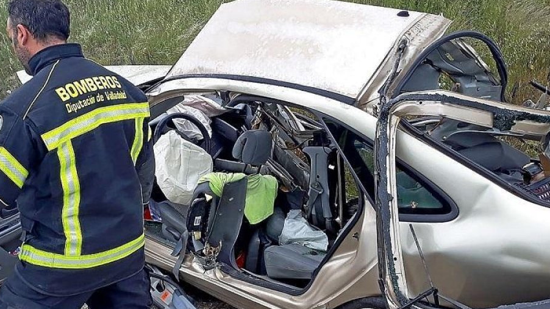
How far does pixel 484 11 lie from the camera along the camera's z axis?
5.57 metres

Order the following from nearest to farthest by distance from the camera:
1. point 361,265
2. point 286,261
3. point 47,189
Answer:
point 47,189
point 361,265
point 286,261

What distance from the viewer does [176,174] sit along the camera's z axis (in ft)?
11.0

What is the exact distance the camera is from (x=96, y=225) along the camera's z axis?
6.72 feet

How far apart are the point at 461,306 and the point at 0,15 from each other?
28.4 feet

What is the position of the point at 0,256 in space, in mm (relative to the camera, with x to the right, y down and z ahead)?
(-1367, 511, 2592)

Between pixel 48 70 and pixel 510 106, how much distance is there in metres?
1.74

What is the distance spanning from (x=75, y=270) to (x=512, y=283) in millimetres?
1649

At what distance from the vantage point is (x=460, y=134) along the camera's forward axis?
8.42ft

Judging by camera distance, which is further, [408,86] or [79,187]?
[408,86]

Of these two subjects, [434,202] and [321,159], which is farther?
[321,159]

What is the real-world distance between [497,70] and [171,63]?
4.29 m

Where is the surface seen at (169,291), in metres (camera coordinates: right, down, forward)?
(-0.62, 0.80, 3.07)

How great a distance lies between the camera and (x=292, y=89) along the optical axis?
244cm

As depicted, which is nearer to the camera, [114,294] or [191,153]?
[114,294]

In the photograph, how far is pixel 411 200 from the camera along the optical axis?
221 centimetres

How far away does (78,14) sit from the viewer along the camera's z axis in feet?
25.9

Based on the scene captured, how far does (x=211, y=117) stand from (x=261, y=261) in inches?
49.4

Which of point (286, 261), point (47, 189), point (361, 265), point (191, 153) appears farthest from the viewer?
point (191, 153)

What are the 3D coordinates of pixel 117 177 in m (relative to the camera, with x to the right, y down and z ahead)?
(-0.62, 0.09, 2.07)

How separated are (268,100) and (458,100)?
34.5 inches

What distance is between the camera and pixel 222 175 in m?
3.09

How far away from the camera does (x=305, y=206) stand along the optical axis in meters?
3.23
